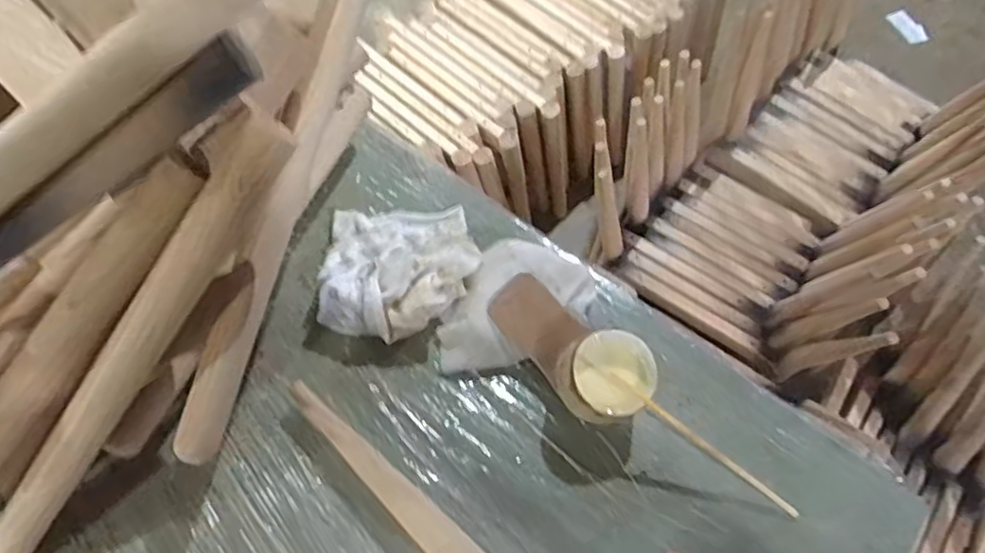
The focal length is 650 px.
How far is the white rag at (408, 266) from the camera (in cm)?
65.1
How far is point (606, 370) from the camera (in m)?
0.576
